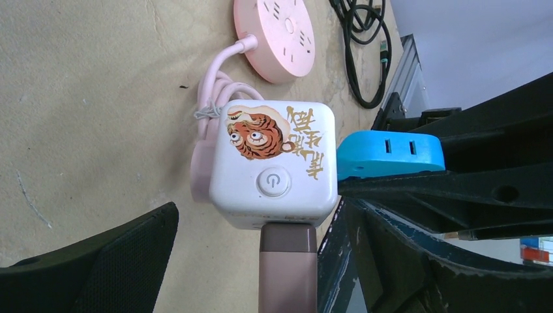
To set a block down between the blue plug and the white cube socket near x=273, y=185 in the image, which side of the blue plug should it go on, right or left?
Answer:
Left.
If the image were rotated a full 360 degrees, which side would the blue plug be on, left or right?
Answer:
Right.
